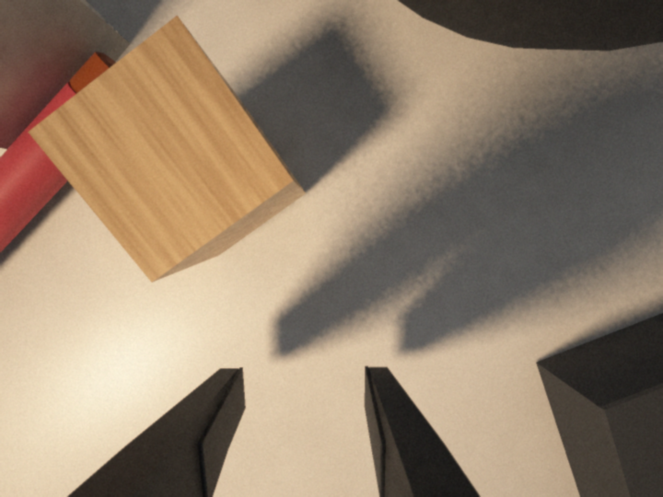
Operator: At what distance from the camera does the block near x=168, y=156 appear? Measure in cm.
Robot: 6.2 cm.
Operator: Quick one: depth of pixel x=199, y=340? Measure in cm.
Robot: 11.3 cm.
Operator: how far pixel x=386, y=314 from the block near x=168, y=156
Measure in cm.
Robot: 9.3 cm.
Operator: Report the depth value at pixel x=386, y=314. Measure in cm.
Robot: 11.3 cm.
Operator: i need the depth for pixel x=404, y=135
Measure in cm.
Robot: 10.4 cm.
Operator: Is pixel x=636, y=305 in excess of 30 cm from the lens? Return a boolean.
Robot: False
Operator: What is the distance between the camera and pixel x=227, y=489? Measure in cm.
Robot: 12.2 cm.
